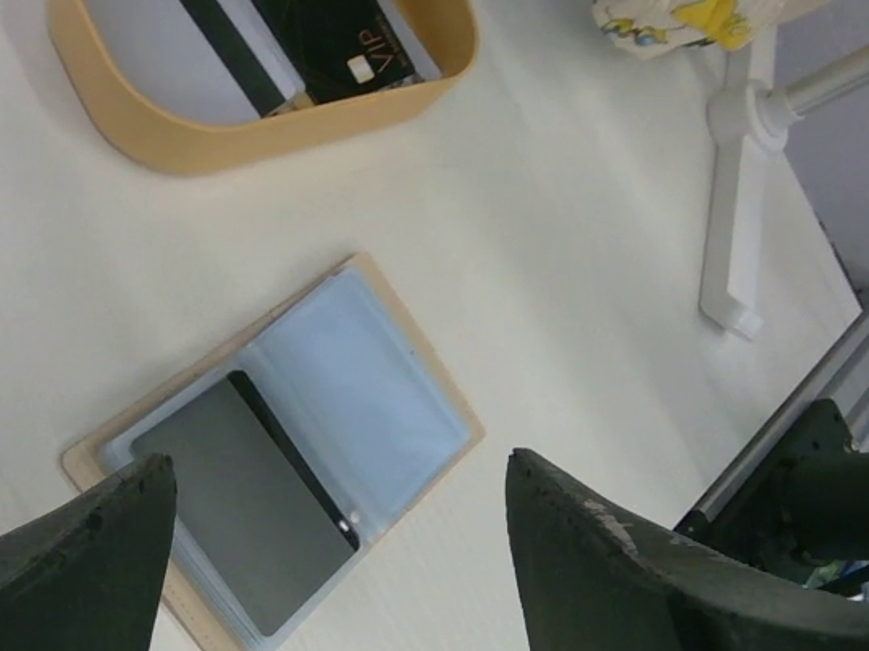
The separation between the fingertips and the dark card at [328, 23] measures 22.8 cm.
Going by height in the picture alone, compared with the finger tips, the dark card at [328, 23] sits higher.
